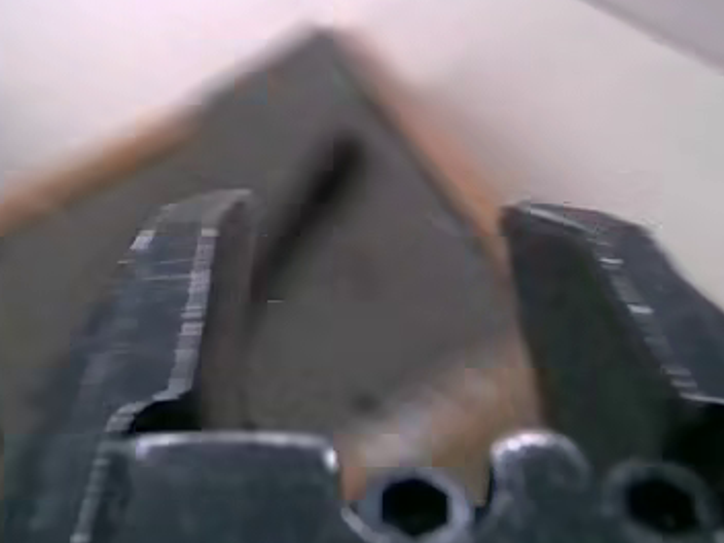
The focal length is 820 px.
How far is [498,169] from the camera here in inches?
9.01

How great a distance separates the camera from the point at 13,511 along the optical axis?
66 millimetres

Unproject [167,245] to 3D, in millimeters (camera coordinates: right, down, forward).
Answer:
(-19, -3, 80)

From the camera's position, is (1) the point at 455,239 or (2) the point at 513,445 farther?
(1) the point at 455,239

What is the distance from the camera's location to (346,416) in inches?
7.43

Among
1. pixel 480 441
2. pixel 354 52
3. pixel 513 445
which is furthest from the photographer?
pixel 354 52

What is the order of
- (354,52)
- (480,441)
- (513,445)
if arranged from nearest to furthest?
(513,445), (480,441), (354,52)

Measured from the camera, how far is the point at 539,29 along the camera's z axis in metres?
0.249

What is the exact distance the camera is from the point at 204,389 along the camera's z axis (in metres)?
0.066

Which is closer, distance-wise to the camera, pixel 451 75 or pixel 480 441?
pixel 480 441

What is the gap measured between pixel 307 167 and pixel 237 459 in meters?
0.170

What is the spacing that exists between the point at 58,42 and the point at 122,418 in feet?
0.999

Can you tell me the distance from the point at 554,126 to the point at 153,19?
6.78 inches

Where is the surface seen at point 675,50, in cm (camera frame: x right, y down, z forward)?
(8.9, -6.3, 22.9)

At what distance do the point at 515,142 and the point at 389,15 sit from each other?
74mm

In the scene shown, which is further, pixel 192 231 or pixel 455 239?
pixel 455 239

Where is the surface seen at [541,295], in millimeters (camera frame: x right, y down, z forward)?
(21, 3, 97)

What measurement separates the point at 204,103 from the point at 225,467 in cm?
20.5

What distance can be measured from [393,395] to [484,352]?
23mm

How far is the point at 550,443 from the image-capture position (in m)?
0.063

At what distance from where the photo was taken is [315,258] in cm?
21.1

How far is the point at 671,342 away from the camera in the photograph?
0.072 meters

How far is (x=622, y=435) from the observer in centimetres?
7.5
